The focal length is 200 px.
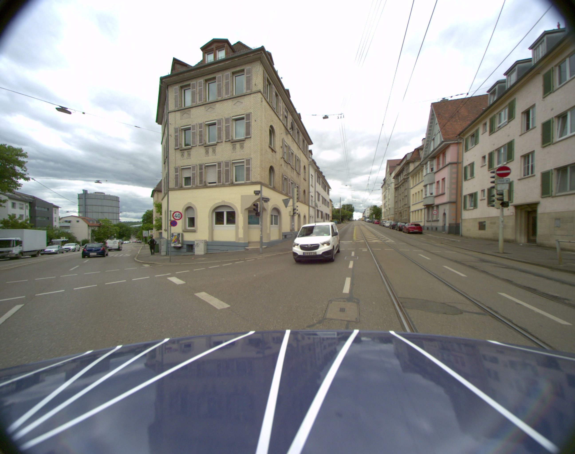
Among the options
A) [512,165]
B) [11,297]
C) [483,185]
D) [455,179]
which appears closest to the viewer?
[11,297]

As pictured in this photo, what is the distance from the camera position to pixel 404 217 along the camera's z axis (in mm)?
48563

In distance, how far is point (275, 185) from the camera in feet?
53.0

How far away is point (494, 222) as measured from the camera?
16057mm

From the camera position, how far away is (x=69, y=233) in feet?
234

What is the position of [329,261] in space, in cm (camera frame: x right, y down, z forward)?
(187, 144, 915)

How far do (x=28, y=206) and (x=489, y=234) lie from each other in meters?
92.9

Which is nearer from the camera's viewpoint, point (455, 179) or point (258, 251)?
point (258, 251)

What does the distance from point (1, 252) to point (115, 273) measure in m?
24.4

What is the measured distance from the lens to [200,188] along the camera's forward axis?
14.9 meters

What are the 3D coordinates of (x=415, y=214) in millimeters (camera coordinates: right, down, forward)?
(23567, -2818, 37554)

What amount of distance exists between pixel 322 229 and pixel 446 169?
23.9 metres

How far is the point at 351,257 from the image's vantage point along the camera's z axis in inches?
440

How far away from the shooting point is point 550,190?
11.3 m

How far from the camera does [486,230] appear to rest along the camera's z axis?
16.9 m

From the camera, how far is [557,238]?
1093 cm

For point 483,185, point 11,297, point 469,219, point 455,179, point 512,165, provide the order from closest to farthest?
point 11,297, point 512,165, point 483,185, point 469,219, point 455,179

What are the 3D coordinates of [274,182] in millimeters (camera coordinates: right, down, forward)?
(-1153, -3722, 16146)

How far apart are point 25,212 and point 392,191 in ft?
329

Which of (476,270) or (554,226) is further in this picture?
(554,226)

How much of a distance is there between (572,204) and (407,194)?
36373 mm

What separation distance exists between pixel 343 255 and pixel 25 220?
81829 millimetres

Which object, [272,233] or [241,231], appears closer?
[241,231]
